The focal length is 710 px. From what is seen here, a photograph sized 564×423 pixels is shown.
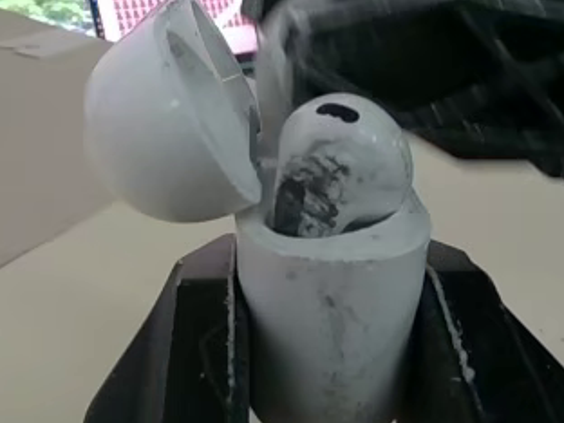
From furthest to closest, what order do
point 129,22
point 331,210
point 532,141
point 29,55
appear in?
point 129,22 → point 29,55 → point 532,141 → point 331,210

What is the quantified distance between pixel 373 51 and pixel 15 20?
0.69m

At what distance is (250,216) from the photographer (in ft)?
0.24

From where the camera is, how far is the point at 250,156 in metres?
0.07

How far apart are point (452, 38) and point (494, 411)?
4.0 centimetres

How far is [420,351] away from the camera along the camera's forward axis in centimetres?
7.6

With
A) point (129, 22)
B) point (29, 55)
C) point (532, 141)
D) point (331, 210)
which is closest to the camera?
point (331, 210)

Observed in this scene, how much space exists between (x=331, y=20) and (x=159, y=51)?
23mm

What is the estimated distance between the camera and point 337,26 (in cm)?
7.9

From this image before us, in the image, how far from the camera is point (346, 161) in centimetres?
6.9

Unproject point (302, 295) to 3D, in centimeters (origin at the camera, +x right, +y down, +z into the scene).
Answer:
(0.2, 0.8, 6.9)

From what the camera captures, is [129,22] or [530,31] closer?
[530,31]

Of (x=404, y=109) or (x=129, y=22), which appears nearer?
(x=404, y=109)

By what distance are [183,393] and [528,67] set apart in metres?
0.05

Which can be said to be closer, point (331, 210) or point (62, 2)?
point (331, 210)

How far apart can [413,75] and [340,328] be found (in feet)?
0.10

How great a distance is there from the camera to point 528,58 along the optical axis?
8.3cm

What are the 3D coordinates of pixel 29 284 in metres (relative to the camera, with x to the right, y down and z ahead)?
(-0.110, 0.032, 0.308)

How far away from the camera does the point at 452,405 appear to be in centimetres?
6.6

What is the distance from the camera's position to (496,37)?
0.261 feet

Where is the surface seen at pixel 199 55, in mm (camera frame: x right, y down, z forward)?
(-8, -16, 71)

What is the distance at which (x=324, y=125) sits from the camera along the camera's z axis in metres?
0.07
